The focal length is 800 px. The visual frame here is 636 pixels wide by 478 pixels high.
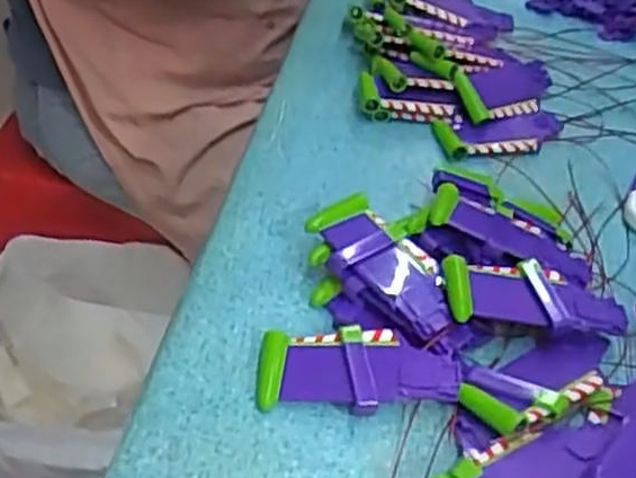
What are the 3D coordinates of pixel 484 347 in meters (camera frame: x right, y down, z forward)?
(0.081, 0.052, 0.383)

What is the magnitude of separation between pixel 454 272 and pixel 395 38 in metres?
0.230

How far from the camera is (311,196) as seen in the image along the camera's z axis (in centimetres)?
46.3

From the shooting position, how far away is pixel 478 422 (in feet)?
1.140

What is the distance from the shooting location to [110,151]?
777 millimetres

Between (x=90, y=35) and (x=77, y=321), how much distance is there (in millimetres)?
322

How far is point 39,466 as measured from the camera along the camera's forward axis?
0.693 m

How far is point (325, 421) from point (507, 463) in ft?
0.265

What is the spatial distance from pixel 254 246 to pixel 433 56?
18.8 centimetres

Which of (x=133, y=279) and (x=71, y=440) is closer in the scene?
(x=71, y=440)

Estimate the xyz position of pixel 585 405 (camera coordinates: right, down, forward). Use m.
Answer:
(0.122, 0.075, 0.358)

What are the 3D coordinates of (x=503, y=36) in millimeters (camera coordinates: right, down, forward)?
(144, -156, 599)

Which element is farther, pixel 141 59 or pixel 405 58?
pixel 141 59

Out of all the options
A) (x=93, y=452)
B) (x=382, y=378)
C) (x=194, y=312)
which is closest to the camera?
(x=382, y=378)

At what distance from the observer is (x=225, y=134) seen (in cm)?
75.3

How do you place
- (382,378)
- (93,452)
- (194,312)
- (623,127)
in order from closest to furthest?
(382,378) < (194,312) < (623,127) < (93,452)

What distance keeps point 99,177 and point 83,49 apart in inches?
5.16

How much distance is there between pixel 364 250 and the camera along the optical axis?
39.6 cm

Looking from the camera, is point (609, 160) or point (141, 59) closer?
point (609, 160)

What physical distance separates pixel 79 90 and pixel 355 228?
0.454 meters

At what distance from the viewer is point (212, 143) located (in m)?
0.745

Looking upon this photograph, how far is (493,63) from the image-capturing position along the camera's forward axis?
0.536 meters

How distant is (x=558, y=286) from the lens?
393 mm
